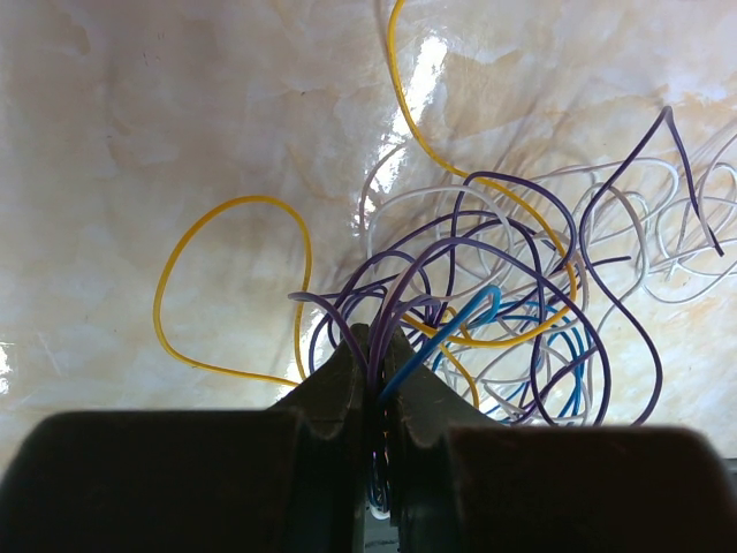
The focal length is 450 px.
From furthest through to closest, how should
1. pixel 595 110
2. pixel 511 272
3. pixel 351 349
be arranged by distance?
pixel 511 272
pixel 595 110
pixel 351 349

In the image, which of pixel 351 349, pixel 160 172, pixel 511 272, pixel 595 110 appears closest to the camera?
pixel 351 349

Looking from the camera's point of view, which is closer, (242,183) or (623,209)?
(242,183)

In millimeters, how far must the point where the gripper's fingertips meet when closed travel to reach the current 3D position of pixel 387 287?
50

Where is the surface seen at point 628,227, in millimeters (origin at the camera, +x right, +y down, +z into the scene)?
(125, -24, 219)

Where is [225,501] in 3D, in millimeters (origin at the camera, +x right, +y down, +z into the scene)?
(-10, 15, 30)

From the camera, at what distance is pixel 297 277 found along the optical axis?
0.18 m

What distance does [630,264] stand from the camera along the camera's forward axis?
9.35 inches

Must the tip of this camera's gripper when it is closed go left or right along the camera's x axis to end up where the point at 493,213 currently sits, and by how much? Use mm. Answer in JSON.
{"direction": "right", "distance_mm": 49}

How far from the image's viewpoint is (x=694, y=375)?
0.34 meters

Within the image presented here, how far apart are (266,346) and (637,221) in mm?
184

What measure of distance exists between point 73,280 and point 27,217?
2.6cm

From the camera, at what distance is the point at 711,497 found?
30mm

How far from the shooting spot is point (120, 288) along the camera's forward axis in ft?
0.53

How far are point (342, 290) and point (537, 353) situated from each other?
10.6cm

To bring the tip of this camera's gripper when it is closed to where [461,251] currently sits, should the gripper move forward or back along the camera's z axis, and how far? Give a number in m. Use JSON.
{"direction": "forward", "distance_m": 0.049}

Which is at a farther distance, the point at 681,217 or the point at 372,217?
the point at 681,217

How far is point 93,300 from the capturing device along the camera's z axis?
0.16 meters

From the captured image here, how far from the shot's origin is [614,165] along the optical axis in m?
0.19

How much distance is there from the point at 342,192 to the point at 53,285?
0.345 feet

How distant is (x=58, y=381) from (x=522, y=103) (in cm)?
21.0

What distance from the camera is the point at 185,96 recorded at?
131 millimetres

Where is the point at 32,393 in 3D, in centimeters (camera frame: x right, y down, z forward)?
(-13.7, 4.7, 17.9)

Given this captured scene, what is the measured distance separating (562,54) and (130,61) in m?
0.14

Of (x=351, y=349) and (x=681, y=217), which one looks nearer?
(x=351, y=349)

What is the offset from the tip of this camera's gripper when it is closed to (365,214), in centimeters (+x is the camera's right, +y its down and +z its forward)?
(-0.4, -4.3, 2.4)

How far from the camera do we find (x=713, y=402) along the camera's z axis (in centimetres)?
38.5
